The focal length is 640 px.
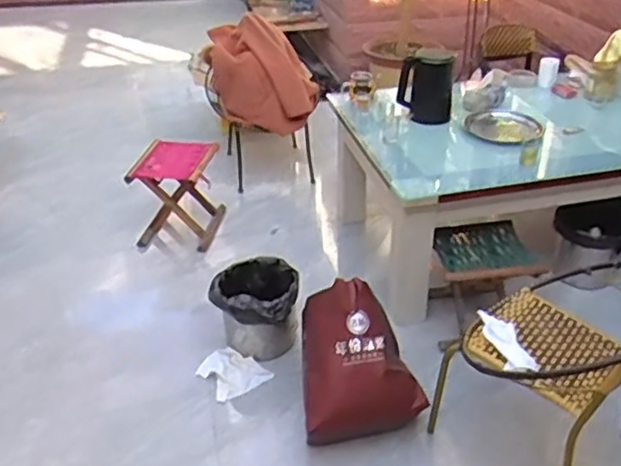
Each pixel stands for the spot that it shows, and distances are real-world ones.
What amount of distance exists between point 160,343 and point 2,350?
472 mm

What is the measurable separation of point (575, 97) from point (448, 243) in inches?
34.86

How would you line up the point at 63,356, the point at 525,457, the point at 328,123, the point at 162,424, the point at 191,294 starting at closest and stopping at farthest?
the point at 525,457 < the point at 162,424 < the point at 63,356 < the point at 191,294 < the point at 328,123

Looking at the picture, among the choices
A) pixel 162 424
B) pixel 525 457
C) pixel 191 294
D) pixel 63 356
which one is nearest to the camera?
pixel 525 457

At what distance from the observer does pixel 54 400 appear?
1907mm

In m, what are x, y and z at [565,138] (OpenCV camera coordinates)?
(0.834, -0.310, 2.027)

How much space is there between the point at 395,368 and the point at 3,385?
1172mm

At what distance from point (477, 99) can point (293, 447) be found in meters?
1.353

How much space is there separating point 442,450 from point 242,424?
0.532 metres

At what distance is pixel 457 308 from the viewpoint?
206.9cm

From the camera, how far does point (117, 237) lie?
2.550m

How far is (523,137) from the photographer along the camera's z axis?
205.0 centimetres

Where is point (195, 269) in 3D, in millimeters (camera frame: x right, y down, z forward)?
(-435, 140, 2468)

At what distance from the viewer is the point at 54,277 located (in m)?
2.376

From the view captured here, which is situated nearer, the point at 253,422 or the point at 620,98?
the point at 253,422

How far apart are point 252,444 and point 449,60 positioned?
1.358 m

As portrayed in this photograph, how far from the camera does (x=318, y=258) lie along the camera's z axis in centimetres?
270.0

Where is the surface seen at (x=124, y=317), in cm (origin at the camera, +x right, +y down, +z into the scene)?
(-64.8, 29.6, 229.7)

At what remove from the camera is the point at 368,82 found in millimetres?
2306

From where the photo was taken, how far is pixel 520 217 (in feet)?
6.826

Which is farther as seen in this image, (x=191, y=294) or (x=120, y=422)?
(x=191, y=294)

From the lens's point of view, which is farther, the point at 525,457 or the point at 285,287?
the point at 285,287

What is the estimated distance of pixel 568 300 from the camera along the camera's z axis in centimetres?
206.1
